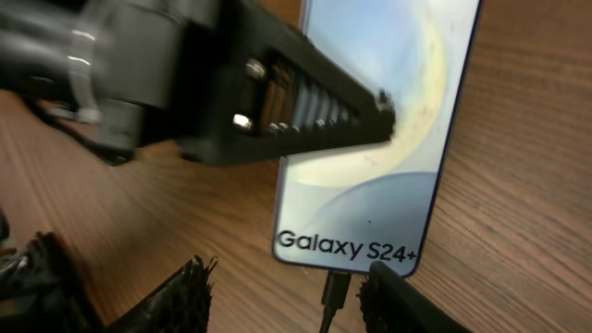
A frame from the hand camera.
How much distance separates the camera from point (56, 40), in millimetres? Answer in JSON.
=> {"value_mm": 110}
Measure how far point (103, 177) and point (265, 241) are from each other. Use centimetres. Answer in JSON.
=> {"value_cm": 27.2}
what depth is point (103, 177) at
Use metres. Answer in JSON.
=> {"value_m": 0.414}
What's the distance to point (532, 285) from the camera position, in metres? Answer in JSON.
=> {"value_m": 0.209}
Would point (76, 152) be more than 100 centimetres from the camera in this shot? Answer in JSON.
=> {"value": false}
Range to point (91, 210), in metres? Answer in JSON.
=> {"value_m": 0.406}
